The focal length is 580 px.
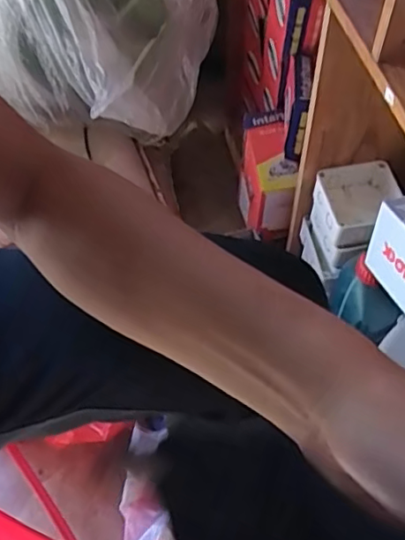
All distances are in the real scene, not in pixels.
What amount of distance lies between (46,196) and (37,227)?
0.068ft

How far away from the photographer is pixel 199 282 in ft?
0.900

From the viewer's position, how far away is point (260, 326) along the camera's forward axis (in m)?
0.252

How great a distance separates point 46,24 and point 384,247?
68.6 cm

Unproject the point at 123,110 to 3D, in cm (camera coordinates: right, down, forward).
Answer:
(-14.7, -29.7, 107.3)

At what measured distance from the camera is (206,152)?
1.425 m

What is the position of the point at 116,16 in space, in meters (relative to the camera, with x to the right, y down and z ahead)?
(-0.151, -0.444, 1.003)

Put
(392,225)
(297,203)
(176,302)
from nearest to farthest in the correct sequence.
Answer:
(176,302) < (392,225) < (297,203)

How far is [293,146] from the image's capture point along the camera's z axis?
3.102 ft

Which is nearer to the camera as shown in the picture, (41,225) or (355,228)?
(41,225)

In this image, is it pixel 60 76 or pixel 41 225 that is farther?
pixel 60 76

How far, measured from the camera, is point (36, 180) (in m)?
0.341

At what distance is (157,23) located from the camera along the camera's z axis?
3.328 feet

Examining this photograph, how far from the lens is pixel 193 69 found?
1050 millimetres

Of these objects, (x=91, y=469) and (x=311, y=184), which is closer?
(x=311, y=184)

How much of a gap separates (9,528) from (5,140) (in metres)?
0.467

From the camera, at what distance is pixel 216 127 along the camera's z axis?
4.473 feet

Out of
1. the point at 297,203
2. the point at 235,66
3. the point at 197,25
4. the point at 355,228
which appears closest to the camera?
the point at 355,228

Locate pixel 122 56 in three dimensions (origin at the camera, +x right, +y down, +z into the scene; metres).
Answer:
(-0.145, -0.387, 1.040)

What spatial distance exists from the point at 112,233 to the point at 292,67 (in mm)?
707

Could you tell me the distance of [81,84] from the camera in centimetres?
104.9

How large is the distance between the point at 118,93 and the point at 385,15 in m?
0.624

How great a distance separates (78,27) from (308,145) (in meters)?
0.443
